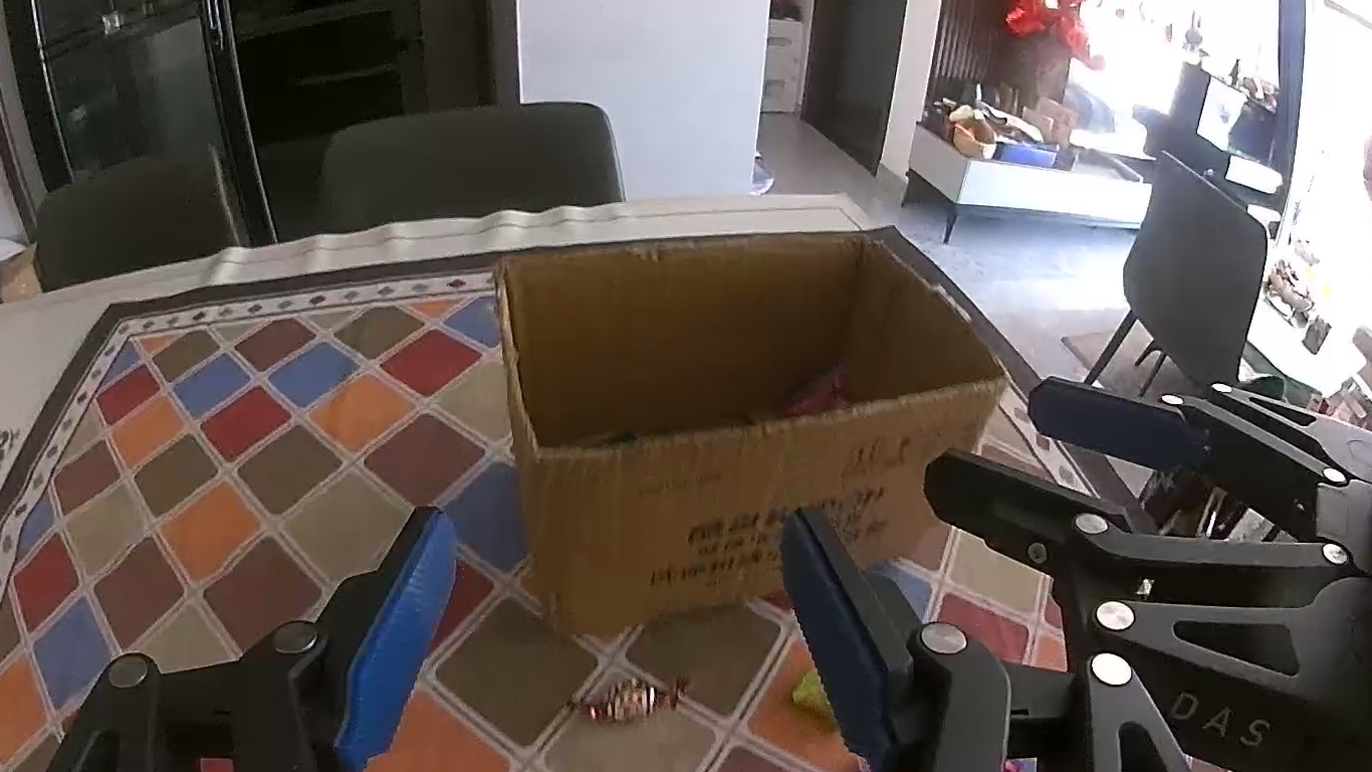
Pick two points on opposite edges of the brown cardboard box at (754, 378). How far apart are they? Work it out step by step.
Physical size ≈ 20.0 cm
Endpoints: (740, 238), (777, 587)
Size in the image = √((777 − 740)² + (587 − 238)²) = 351 px
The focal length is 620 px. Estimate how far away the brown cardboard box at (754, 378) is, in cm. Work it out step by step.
Depth = focal length × physical size ÷ size in the image = 620 × 20.0 ÷ 351 = 35.3 cm
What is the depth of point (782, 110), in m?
3.52
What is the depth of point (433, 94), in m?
1.51
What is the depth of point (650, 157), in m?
1.50
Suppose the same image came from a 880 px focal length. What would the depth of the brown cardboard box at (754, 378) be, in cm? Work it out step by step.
Depth = focal length × physical size ÷ size in the image = 880 × 20.0 ÷ 351 = 50.1 cm
